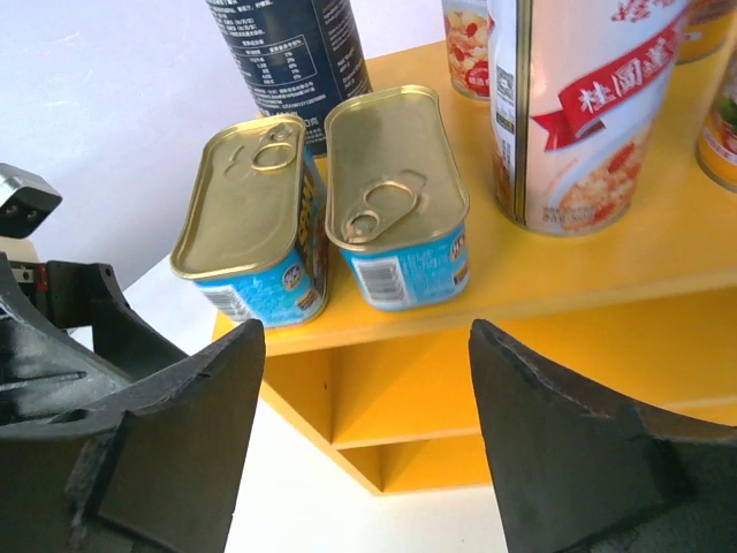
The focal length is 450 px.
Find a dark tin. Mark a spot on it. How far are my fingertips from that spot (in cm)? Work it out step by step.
Where the fingertips would meet: pixel (366, 327), depth: about 14.9 cm
Dark tin: pixel (288, 58), depth: about 23.3 cm
Ahead = object depth - fingertip depth = 23.3 - 14.9 = 8.4 cm
Right of the fingertips: about -4.2 cm
Down from the fingertips: about -13.0 cm
Straight-line distance = sqrt(ahead^2 + right^2 + down^2) = sqrt(8.4^2 + (-4.2)^2 + (-13.0)^2) = 16.0 cm
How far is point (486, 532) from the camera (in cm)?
44.4
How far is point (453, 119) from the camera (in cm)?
27.8
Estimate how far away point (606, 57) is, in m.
0.139
